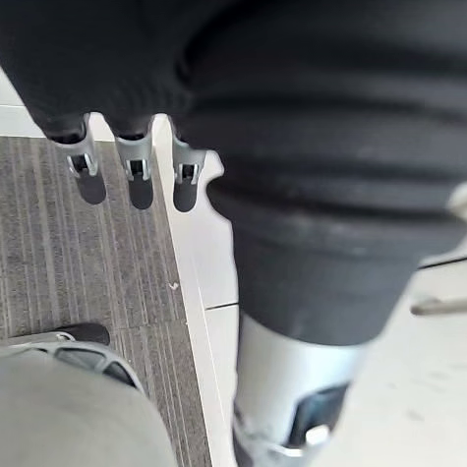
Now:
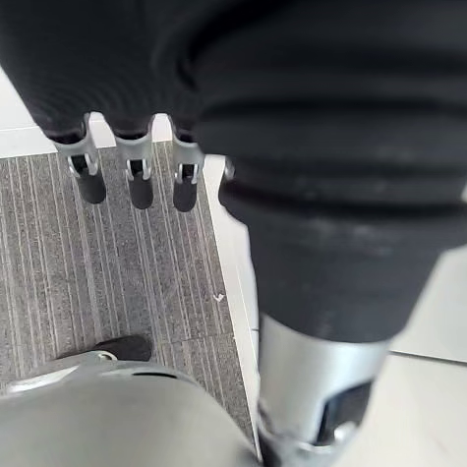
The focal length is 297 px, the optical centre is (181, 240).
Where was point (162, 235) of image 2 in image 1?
[123, 226]
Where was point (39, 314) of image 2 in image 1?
out of view
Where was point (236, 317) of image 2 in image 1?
[189, 304]
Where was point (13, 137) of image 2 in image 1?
out of view
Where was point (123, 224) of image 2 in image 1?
[85, 212]
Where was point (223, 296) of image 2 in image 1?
[178, 285]
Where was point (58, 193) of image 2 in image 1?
[18, 175]
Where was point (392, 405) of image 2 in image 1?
hidden
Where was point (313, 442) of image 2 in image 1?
on the gripper
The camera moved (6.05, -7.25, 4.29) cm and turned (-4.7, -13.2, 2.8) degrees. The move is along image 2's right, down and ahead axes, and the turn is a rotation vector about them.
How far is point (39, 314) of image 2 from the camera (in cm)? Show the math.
Same point in image 1: out of view, so can't triangulate
Depth by eye ≈ 55.3 cm
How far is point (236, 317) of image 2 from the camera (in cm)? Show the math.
Same point in image 1: (189, 304)
Lens distortion: small
With the camera's turn undone = (189, 304) rotated by (4.7, 13.2, -2.8) degrees = (261, 278)
Parallax in y = 278 − 317 = -39 px
Pixels from centre = 278 − 240 = 38 px
Depth = (focal length × move down − pixels from centre × move ahead) ÷ parallax = (297 × (-7.25) − 38 × 4.29) ÷ (-39) = (-2153.25 − 163.02) ÷ (-39) = -2316.27 ÷ (-39) = 59.4 cm
